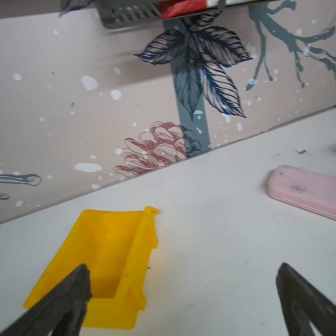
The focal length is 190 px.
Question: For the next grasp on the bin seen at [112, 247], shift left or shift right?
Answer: left

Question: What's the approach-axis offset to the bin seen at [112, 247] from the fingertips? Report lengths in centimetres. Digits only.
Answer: 18.8

